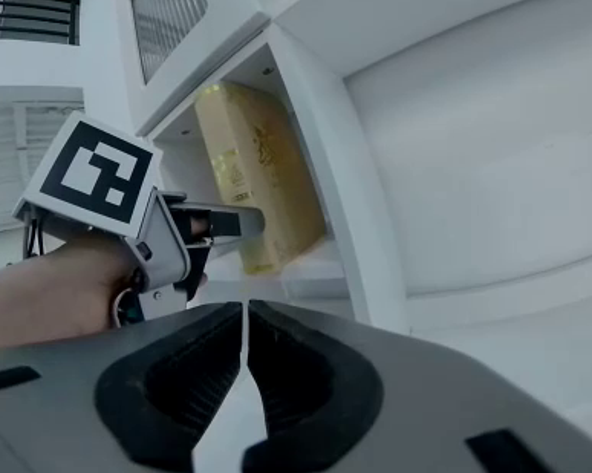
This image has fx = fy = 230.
1. Work out how far point (254, 84) is from the camera's viewpoint. Answer in mm. A rough figure will do. Leave out the unit.
254
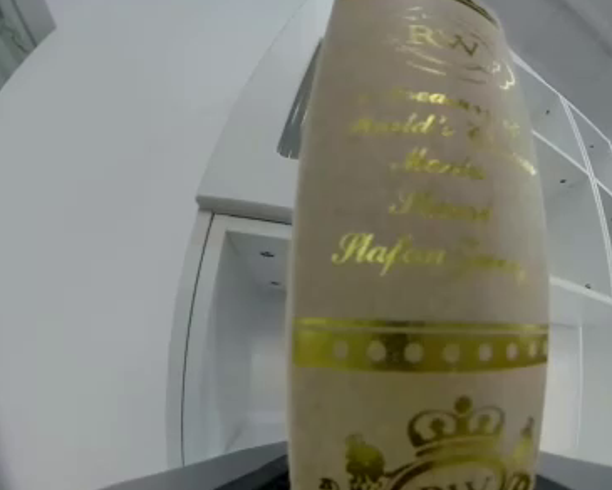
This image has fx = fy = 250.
2. Work out how far point (559, 398) is from the camera's viewpoint. Answer in mm. A rough figure will do. Leave out the unit.
380
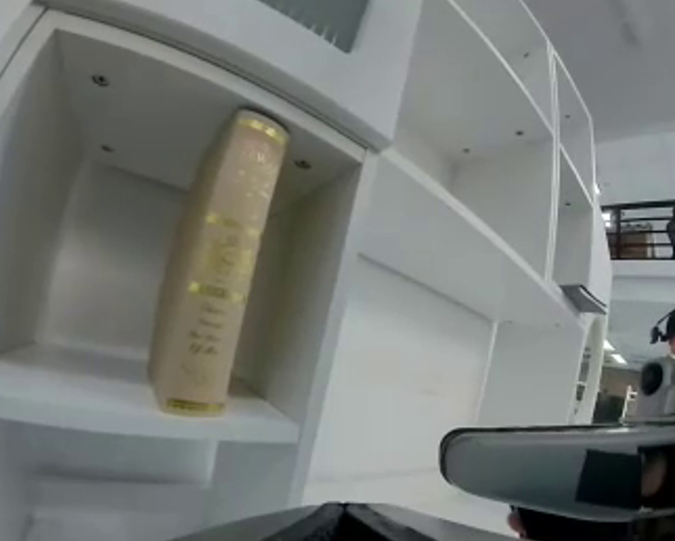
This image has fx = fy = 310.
3. Work out how far point (451, 500) is from the camera's viewpoint. Answer in mm. A rough figure will do. Leave out the unit.
663
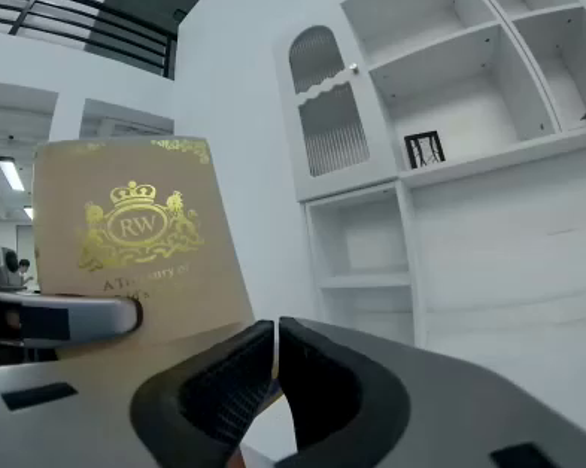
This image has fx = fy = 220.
4. Work out how far point (337, 179) is from the camera's viewpoint. Answer in mm. A rough figure will do. Leave out the unit.
598
